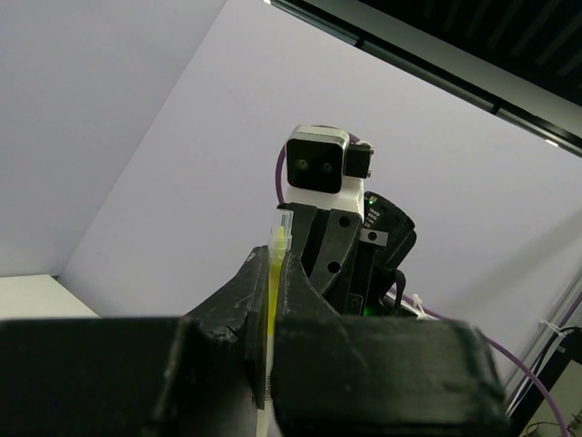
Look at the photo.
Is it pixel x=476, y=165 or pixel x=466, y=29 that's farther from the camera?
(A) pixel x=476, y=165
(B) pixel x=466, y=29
(B) pixel x=466, y=29
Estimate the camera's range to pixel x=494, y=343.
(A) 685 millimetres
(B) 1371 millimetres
(A) 685 millimetres
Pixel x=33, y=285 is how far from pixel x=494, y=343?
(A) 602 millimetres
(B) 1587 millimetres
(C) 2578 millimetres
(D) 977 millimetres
(D) 977 millimetres
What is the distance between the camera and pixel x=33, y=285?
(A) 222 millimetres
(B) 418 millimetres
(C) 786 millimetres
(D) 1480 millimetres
(C) 786 millimetres
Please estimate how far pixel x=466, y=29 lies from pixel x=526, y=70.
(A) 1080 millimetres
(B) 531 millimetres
(B) 531 millimetres
